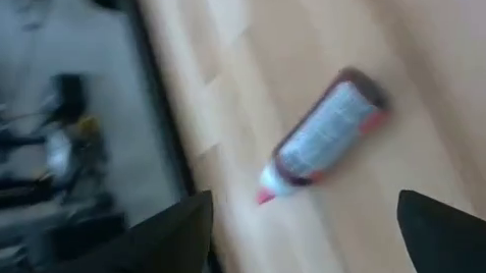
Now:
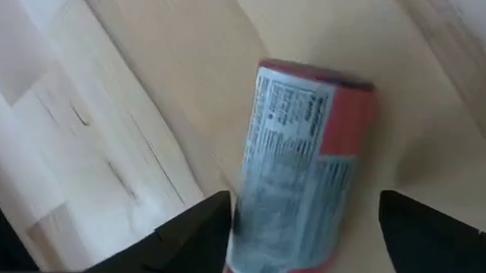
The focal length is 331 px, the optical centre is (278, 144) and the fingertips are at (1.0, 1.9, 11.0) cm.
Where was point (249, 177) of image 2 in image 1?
[313, 127]
